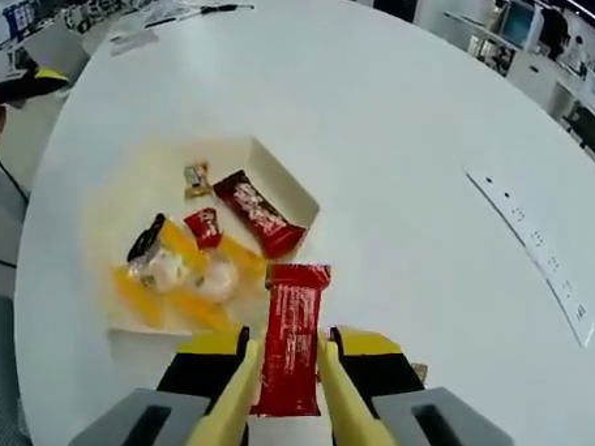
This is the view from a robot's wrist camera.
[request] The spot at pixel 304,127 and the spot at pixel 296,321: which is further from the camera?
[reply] The spot at pixel 304,127.
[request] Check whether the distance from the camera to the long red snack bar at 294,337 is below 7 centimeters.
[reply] No.
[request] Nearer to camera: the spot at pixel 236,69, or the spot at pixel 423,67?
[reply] The spot at pixel 236,69.
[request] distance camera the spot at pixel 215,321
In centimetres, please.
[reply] Approximately 18 centimeters.
